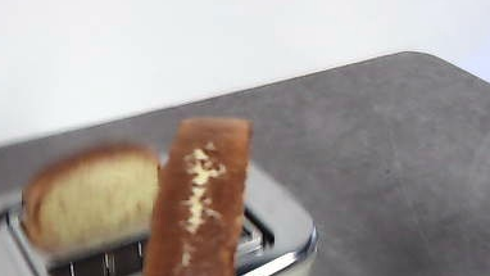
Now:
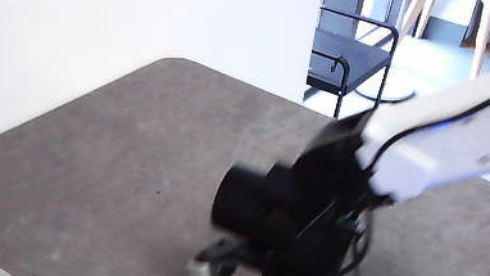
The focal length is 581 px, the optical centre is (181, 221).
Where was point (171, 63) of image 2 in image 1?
[415, 56]
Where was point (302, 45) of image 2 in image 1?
out of view
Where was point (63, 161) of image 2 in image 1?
[293, 124]
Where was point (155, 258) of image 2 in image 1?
[377, 231]
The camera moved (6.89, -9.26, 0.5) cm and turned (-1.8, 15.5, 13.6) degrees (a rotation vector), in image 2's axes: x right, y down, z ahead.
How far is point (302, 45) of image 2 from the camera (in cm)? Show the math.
Match in image 1: out of view, so can't triangulate
Estimated depth ≈ 167.0 cm
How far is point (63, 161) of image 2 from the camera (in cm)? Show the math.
Match in image 1: (293, 124)
Lens distortion: small
Without the rotation = (293, 124) rotated by (1.8, -15.5, -13.6) degrees = (108, 101)
Shift in y = 101 - 161 = -60 px
Pixels from centre = 101 - 221 = -120 px
Depth = (focal length * move down - pixels from centre * move ahead) / shift = (581 * (-9.26) - (-120) * 0.5) / (-60) = (-5380.06 - (-60)) / (-60) = -5320.06 / (-60) = 88.7 cm
